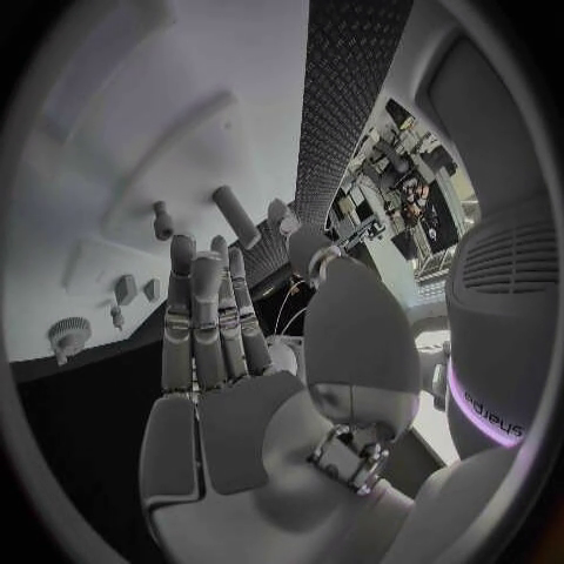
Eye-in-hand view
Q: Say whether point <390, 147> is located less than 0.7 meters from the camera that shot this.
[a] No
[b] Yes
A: a
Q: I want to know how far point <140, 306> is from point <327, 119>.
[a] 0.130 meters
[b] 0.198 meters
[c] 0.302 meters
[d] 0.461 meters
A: c
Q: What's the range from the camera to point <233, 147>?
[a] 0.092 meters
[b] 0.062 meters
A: a
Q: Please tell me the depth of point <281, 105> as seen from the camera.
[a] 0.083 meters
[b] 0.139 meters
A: a
